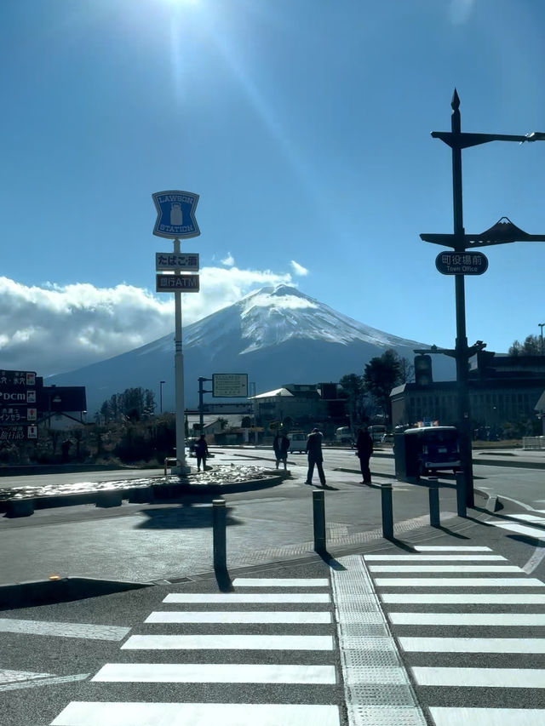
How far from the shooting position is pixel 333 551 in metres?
10.5

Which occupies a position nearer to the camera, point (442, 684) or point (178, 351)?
point (442, 684)

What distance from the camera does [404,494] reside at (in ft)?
60.5

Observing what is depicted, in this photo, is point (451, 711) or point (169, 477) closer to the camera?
point (451, 711)

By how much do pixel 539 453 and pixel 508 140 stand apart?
3195 centimetres

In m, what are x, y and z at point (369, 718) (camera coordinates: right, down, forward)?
(0.58, 2.15, 4.63)

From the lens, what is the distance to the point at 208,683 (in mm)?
5340

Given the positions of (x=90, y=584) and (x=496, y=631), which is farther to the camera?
(x=90, y=584)

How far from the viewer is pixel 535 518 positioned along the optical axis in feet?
45.4

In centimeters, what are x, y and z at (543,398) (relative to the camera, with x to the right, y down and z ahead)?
(2093, 276, 5925)

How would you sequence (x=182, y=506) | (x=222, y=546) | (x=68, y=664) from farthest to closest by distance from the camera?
(x=182, y=506) > (x=222, y=546) > (x=68, y=664)

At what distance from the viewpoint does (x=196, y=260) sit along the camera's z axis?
25484mm

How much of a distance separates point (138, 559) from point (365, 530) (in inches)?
158

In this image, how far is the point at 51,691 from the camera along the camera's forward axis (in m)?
5.21

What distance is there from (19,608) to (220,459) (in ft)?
123

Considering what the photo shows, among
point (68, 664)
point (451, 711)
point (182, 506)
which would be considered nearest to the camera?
point (451, 711)

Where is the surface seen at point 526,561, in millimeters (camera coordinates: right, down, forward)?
(3228, 2520, 9750)

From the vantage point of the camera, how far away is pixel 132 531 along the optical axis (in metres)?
12.6

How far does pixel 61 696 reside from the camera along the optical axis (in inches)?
201

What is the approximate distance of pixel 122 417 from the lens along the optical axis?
51.8 meters

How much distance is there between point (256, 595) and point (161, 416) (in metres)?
40.4

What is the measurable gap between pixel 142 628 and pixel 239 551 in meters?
3.70

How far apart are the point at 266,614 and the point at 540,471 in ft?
76.0
